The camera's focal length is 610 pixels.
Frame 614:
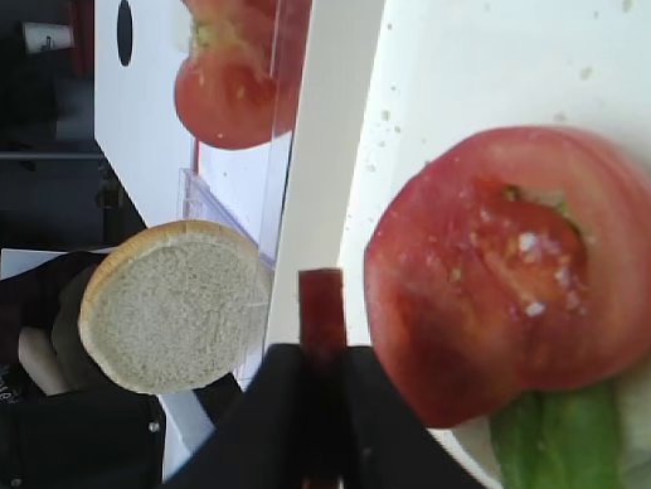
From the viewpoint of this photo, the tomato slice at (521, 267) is 132 mm away.
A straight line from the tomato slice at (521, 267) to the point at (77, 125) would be 3311 mm long.
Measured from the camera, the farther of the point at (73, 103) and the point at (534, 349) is the point at (73, 103).
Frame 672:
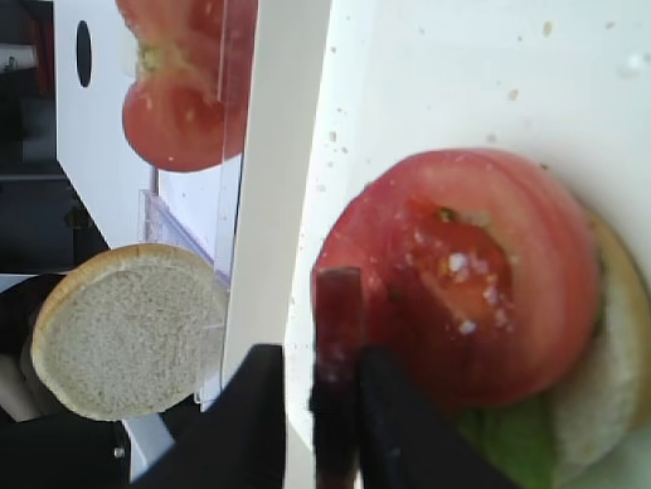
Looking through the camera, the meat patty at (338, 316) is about 110 mm away.
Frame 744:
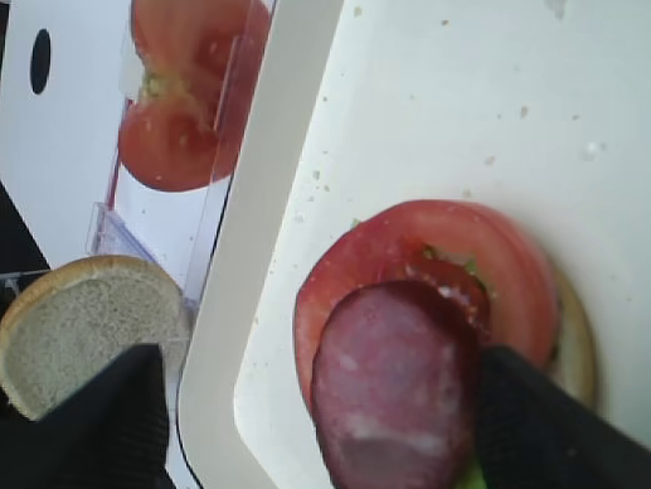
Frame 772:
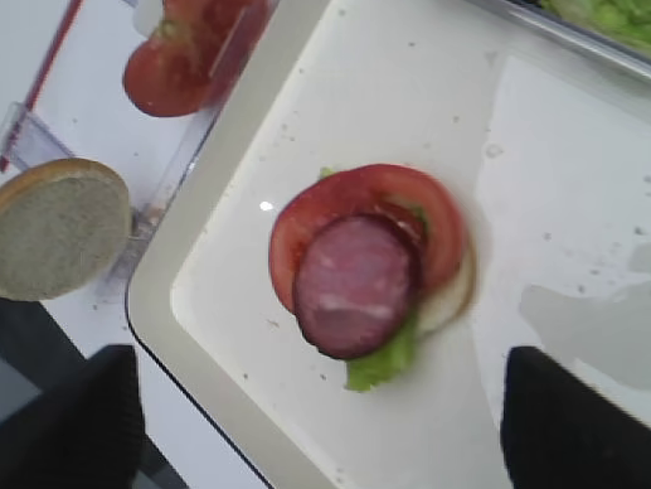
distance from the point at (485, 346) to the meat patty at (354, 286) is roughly 65 mm
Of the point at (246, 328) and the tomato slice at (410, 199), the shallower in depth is the tomato slice at (410, 199).
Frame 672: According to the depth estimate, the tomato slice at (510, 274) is 123 mm from the camera.
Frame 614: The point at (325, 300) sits 112 mm from the camera.
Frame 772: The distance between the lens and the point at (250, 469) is 297 mm.
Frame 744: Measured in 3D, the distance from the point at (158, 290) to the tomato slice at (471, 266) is 178 mm.
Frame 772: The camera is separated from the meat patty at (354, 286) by 247 mm.
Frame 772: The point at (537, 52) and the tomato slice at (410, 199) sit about 81 mm from each other.
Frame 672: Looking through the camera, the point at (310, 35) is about 216 mm away.
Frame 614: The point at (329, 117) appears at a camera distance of 226 mm.
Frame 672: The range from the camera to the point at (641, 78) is 123 mm.
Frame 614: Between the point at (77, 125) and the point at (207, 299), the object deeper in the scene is the point at (77, 125).
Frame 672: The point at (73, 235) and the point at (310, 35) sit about 3730 mm from each other.
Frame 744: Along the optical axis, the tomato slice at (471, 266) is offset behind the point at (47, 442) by 76 mm.
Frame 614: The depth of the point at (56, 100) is 3022 mm.
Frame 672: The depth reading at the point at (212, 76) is 236 mm.
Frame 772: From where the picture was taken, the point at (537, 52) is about 256 mm away.
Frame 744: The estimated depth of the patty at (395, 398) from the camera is 148 mm.
